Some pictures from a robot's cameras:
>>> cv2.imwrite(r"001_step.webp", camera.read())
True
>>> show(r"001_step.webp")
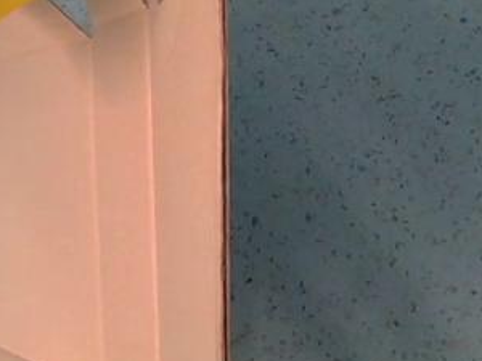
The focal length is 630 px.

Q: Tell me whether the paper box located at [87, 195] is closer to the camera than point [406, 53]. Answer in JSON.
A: {"value": true}
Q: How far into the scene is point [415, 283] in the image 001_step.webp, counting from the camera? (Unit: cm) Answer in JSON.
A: {"value_cm": 29.1}
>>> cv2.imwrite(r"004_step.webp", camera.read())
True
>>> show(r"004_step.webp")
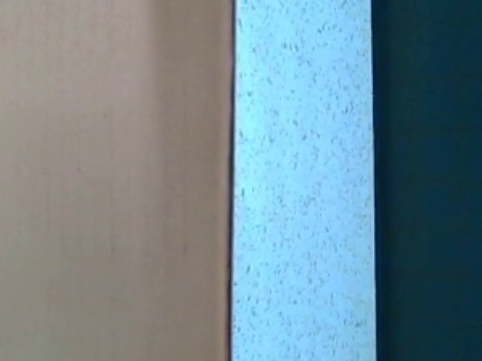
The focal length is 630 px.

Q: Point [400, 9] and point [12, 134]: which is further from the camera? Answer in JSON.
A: {"value": "point [400, 9]"}
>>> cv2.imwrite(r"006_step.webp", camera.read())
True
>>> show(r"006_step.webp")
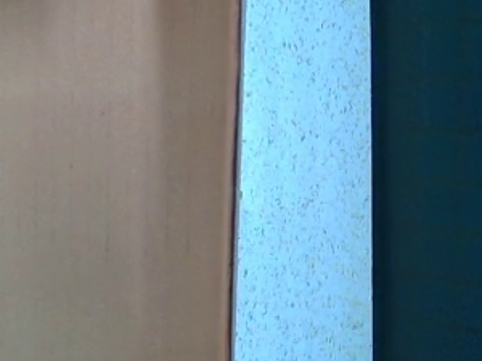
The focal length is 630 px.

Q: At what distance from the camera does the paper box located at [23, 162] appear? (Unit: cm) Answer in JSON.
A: {"value_cm": 14.4}
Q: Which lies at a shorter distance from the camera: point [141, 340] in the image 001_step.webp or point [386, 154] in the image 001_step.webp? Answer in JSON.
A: {"value": "point [141, 340] in the image 001_step.webp"}
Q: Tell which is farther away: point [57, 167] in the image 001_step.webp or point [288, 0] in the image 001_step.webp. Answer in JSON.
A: {"value": "point [288, 0] in the image 001_step.webp"}
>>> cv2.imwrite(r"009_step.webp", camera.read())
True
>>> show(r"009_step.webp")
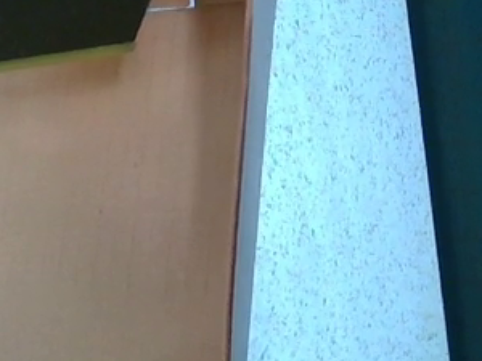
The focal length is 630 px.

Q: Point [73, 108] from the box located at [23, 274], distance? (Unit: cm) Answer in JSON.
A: {"value_cm": 3.4}
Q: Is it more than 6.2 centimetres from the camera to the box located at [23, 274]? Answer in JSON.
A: {"value": true}
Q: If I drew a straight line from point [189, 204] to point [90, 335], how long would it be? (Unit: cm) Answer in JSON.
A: {"value_cm": 3.2}
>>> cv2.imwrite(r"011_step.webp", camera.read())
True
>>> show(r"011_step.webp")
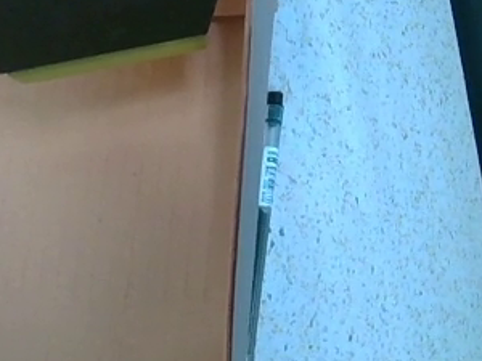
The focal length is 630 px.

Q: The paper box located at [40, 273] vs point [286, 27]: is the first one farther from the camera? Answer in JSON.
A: {"value": false}
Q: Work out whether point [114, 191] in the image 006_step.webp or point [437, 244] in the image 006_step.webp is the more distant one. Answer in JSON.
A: {"value": "point [437, 244] in the image 006_step.webp"}
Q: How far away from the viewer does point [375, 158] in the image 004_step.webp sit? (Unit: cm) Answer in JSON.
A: {"value_cm": 49.1}
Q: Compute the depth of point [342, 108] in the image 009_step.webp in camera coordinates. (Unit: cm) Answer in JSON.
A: {"value_cm": 37.3}
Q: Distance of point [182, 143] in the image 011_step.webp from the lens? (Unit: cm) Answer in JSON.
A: {"value_cm": 12.4}
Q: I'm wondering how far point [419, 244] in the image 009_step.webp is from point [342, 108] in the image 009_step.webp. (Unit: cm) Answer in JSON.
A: {"value_cm": 14.8}
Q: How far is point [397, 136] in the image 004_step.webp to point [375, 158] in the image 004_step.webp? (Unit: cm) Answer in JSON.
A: {"value_cm": 2.4}
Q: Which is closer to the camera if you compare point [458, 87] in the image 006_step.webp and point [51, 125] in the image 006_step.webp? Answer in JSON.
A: {"value": "point [51, 125] in the image 006_step.webp"}
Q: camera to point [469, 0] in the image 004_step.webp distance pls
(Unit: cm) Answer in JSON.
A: {"value_cm": 43.7}
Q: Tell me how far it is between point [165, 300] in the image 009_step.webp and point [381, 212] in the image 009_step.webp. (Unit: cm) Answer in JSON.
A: {"value_cm": 31.4}
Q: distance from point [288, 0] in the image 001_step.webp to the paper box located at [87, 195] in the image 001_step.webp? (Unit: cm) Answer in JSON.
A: {"value_cm": 16.1}
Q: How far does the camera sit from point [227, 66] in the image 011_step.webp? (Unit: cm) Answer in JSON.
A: {"value_cm": 12.4}
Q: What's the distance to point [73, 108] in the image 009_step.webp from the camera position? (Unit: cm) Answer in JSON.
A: {"value_cm": 11.9}
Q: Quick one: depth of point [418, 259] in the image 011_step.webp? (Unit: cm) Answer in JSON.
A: {"value_cm": 38.8}
